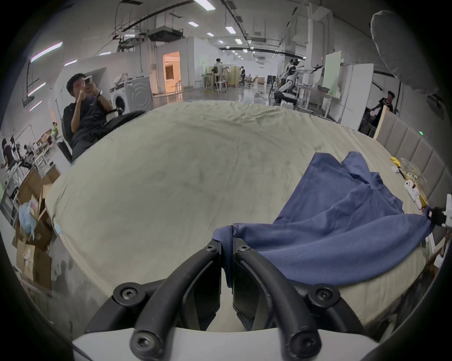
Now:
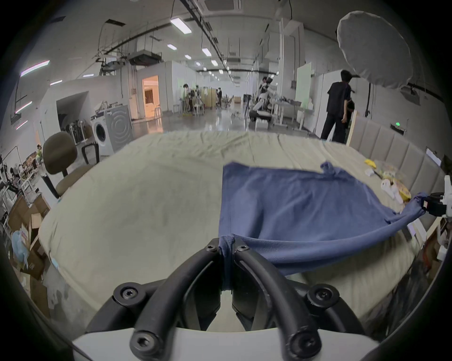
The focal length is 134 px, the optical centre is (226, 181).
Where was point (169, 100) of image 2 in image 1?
[191, 76]
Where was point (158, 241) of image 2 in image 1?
[192, 201]
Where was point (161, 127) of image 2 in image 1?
[182, 101]
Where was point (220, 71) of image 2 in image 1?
[244, 50]
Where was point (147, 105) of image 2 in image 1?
[167, 81]
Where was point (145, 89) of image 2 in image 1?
[166, 65]
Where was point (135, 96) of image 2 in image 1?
[156, 72]
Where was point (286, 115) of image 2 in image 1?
[312, 101]
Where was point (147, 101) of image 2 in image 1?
[167, 77]
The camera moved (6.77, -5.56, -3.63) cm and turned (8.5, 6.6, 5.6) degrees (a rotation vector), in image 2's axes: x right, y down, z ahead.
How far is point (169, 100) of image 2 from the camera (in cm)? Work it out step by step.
Same point in image 1: (191, 76)
Lens distortion: too large to triangulate
Estimated depth ≈ 558.0 cm
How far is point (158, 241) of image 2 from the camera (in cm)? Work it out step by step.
Same point in image 1: (192, 201)
Lens distortion: too large to triangulate
Estimated depth ≈ 24.5 cm
